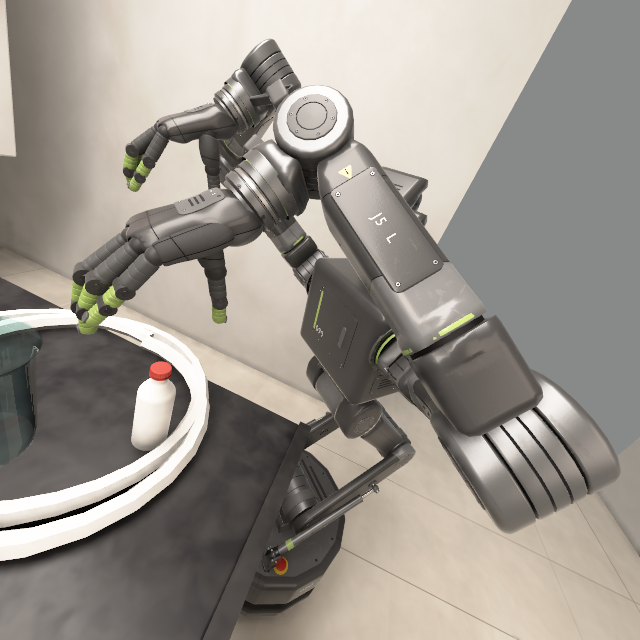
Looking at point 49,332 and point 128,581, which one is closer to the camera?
point 128,581

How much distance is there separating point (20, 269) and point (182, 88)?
1.659 metres

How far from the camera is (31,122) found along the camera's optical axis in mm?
1782

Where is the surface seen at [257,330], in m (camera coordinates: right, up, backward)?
(-0.398, -0.067, -1.929)

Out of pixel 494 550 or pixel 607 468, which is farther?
pixel 494 550

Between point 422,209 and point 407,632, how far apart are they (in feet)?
5.623

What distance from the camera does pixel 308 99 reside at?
248 millimetres

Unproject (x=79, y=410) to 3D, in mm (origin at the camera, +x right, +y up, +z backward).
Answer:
(-336, -126, -423)

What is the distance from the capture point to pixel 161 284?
6.491 ft

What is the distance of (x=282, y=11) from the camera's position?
4.292 ft

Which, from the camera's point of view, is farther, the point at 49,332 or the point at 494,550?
the point at 494,550

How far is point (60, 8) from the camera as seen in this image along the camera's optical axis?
4.979 feet

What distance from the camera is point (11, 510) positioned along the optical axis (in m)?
0.291

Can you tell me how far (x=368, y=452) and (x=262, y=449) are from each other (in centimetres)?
147.0

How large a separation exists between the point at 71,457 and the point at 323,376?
0.601m

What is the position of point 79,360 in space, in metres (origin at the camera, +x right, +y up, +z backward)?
(-0.393, -0.066, -0.494)

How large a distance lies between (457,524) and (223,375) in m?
1.531

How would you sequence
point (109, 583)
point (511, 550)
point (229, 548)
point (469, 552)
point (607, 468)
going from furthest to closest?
point (511, 550), point (469, 552), point (229, 548), point (109, 583), point (607, 468)

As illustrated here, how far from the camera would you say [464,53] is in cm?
121.7

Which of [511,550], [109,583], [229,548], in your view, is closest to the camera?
[109,583]

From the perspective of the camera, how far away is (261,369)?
203.4 cm

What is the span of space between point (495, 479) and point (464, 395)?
5.6 cm

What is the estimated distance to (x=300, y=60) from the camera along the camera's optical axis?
135.6 centimetres
